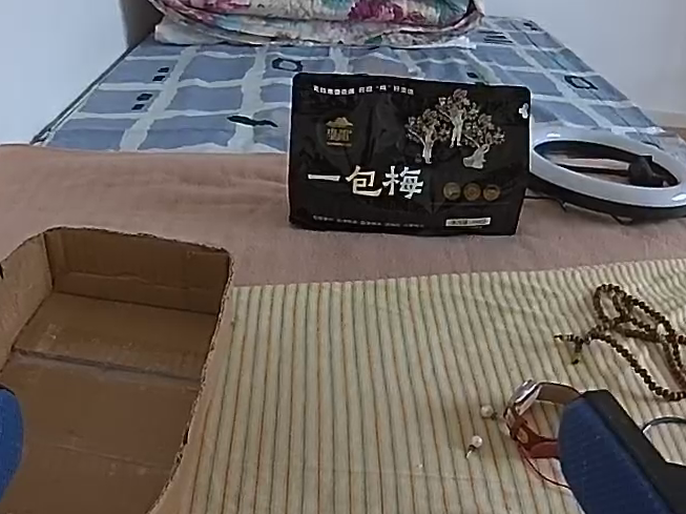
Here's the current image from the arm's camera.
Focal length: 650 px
Operator: Was the camera aimed too far left to have the cardboard box at (99, 329) centred?
Robot: No.
Operator: I want a half-size crop that excludes the cardboard box at (99, 329). Which half do I discard, left or right?
Robot: Left.
